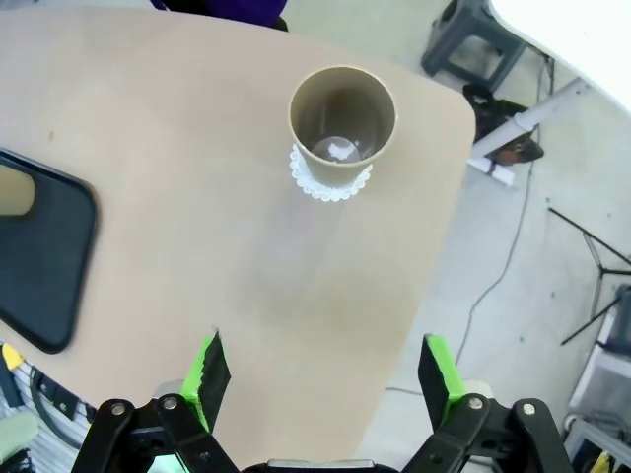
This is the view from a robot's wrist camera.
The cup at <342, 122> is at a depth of 379mm.
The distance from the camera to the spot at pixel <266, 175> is 421mm.
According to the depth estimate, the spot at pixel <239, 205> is 421mm from the camera.
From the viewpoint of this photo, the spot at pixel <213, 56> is 420mm away.
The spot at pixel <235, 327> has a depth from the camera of 421mm.
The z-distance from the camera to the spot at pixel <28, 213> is 417mm.
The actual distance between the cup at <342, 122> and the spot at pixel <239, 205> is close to 156mm.
